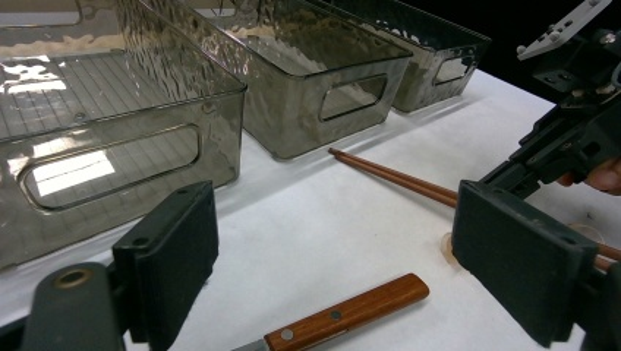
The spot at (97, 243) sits 18.0 centimetres from the camera.
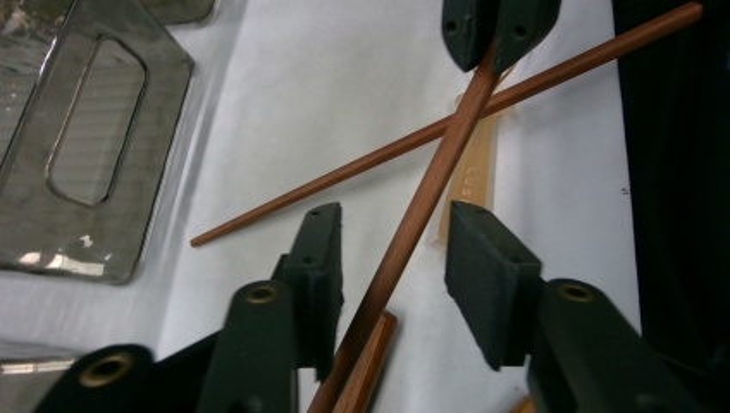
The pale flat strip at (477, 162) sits 16.9 centimetres from the camera.
